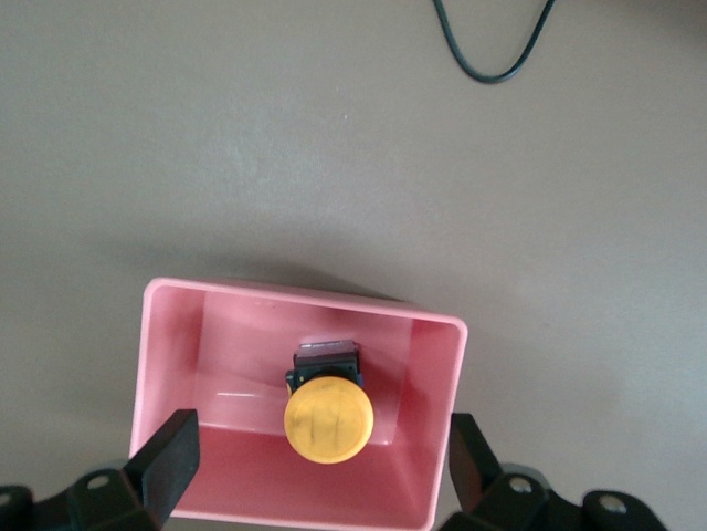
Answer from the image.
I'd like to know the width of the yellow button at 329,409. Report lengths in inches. ~1.5 in
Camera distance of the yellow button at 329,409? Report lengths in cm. ~18.3 cm
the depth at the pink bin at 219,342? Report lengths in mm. ~255 mm
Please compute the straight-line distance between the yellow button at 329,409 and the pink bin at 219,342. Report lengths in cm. ~10.2 cm
